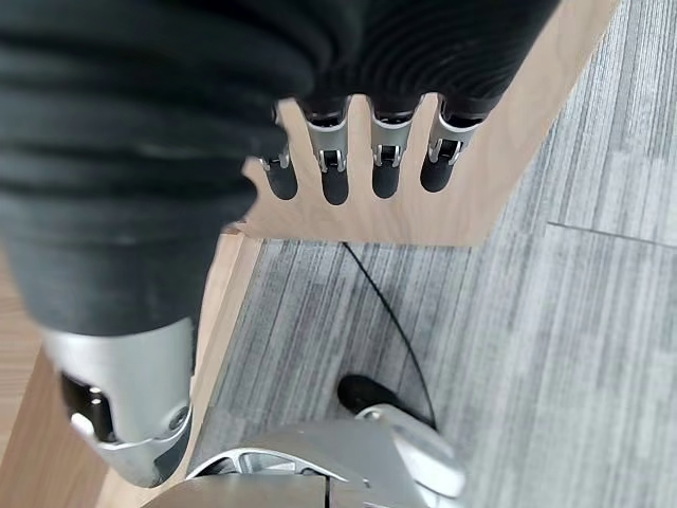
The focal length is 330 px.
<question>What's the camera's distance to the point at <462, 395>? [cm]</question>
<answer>58.5</answer>
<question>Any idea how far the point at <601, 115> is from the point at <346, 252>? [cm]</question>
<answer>54.2</answer>
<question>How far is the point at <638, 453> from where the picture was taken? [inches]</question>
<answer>20.5</answer>
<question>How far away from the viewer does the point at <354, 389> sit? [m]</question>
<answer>0.600</answer>
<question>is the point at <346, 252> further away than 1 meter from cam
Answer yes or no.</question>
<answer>no</answer>
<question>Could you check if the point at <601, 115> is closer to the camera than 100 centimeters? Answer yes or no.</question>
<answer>yes</answer>
